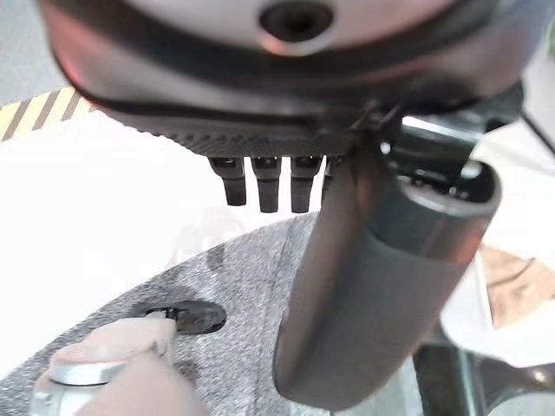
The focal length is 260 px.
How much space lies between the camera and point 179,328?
0.53 m

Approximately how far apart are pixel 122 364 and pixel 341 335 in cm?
27.1

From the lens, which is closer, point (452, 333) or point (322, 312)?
point (322, 312)

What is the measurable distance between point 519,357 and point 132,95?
42.4 centimetres

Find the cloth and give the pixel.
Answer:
(517, 281)

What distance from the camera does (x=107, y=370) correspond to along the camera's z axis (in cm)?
23.4

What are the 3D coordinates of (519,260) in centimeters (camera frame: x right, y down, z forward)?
(32.5, 5.7, 37.0)

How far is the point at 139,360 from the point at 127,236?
38.8 cm

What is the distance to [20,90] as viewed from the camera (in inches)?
23.24

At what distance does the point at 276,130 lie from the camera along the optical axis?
5.7 centimetres

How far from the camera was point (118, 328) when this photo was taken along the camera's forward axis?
329 mm

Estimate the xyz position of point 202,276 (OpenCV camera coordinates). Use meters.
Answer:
(-0.200, 0.129, 0.599)

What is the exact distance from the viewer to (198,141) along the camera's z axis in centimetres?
7.3

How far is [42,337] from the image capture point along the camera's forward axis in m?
0.49

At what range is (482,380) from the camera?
342mm

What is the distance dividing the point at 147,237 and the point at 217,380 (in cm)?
34.3

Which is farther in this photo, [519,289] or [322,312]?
[519,289]

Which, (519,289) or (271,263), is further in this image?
(271,263)
